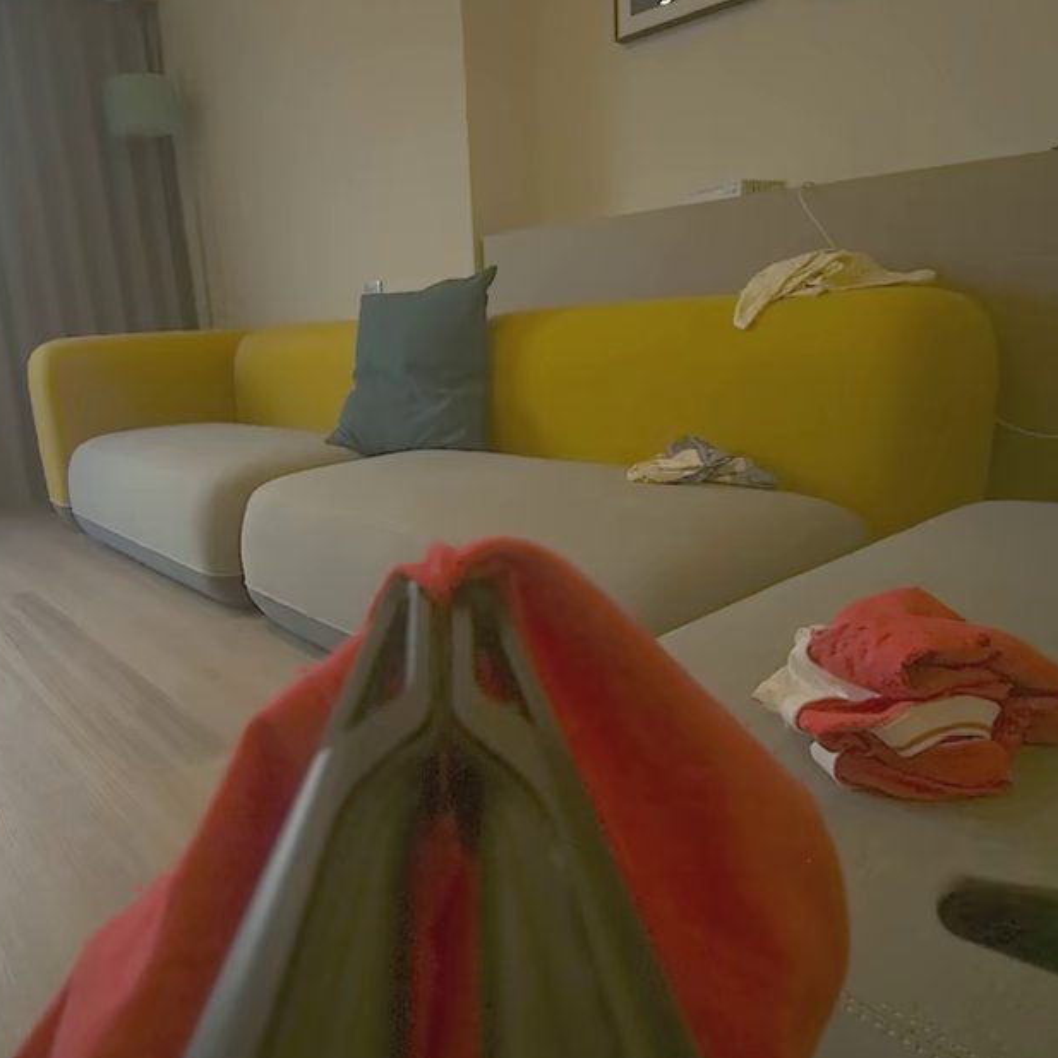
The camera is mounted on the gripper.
- the red garment at x=902, y=647 span across: 0.13 meters
